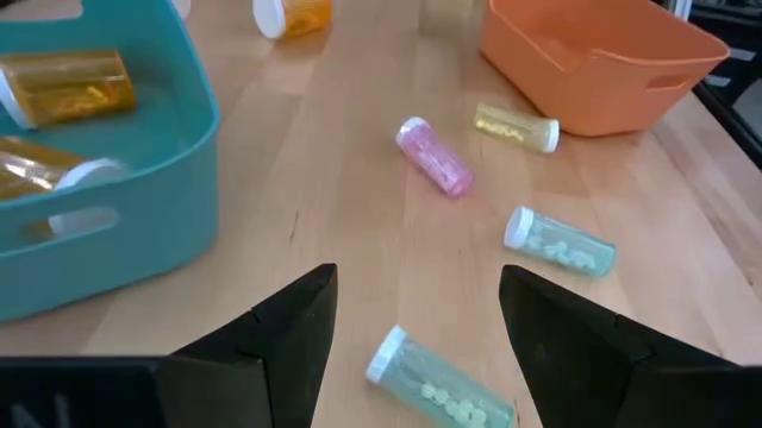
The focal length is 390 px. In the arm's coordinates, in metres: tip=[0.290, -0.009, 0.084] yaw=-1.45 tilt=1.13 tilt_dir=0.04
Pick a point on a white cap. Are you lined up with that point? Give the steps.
White cap: pixel (395, 338)
Where the gripper would land if lowered vertically: (371, 406)
Gap right in the image ≈ 0.008 m
Gap up in the image ≈ 0.023 m
Image right, in the arm's axes = (cos(yaw), sin(yaw)) = (cos(-1.45), sin(-1.45)) = (0.121, -0.993)
Image up, in the arm's axes = (-sin(yaw), cos(yaw)) = (0.993, 0.121)
Move = gap right × image right + gap up × image up = 0.008 × (0.121, -0.993) + 0.023 × (0.993, 0.121) = (0.024, -0.005) m
New position = tip + move = (0.290, -0.009) + (0.024, -0.005) = (0.314, -0.014) m
Length of the move = √(0.024² + (-0.005)²) = 0.025 m
Lined up (within 0.02 m)? 0.025 ≥ 0.02, so no
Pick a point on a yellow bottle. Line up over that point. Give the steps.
Yellow bottle: pixel (64, 87)
Where the gripper would land if lowered vertically: (371, 406)
Gap right in the image ≈ -0.211 m
Gap up in the image ≈ 0.172 m
Image right, in the arm's axes = (cos(yaw), sin(yaw)) = (cos(-1.45), sin(-1.45)) = (0.121, -0.993)
Image up, in the arm's axes = (-sin(yaw), cos(yaw)) = (0.993, 0.121)
Move = gap right × image right + gap up × image up = -0.211 × (0.121, -0.993) + 0.172 × (0.993, 0.121) = (0.145, 0.230) m
New position = tip + move = (0.290, -0.009) + (0.145, 0.230) = (0.435, 0.221) m
Length of the move = √(0.145² + 0.230²) = 0.272 m
Lined up before the move (within 0.02 m)? 0.272 ≥ 0.02, so no
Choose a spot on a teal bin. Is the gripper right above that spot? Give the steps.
Teal bin: pixel (56, 271)
Where the gripper would land if lowered vertically: (371, 406)
Gap right in the image ≈ -0.139 m
Gap up in the image ≈ 0.032 m
Image right, in the arm's axes = (cos(yaw), sin(yaw)) = (cos(-1.45), sin(-1.45)) = (0.121, -0.993)
Image up, in the arm's axes = (-sin(yaw), cos(yaw)) = (0.993, 0.121)
Move = gap right × image right + gap up × image up = -0.139 × (0.121, -0.993) + 0.032 × (0.993, 0.121) = (0.015, 0.142) m
New position = tip + move = (0.290, -0.009) + (0.015, 0.142) = (0.305, 0.133) m
Length of the move = √(0.015² + 0.142²) = 0.143 m
Lined up (within 0.02 m)? 0.143 ≥ 0.02, so no
